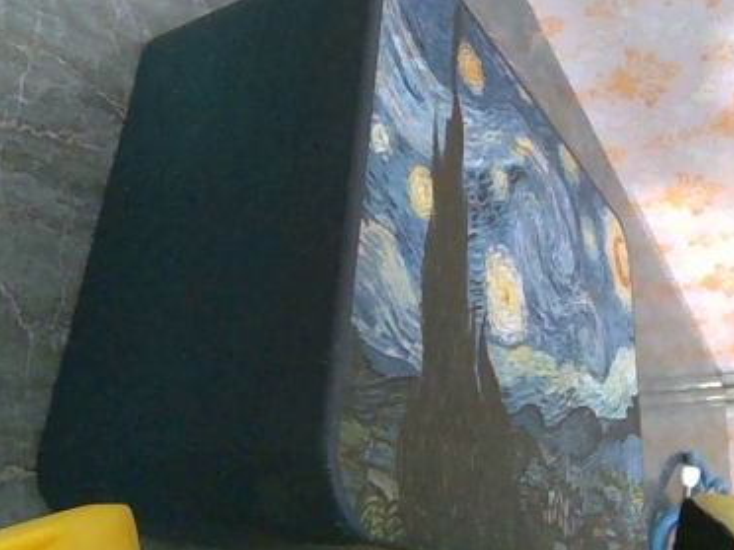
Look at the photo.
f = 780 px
Of the surface at (482,456) and the tin located at (366,233), the shallower in depth is the tin located at (366,233).
Of the surface at (545,150) and the surface at (117,483), the shallower in depth is the surface at (117,483).
Of the surface at (699,83) and the surface at (367,525), the shallower in depth is the surface at (367,525).
In camera coordinates, the surface at (407,480) has a depth of 5.2 inches.
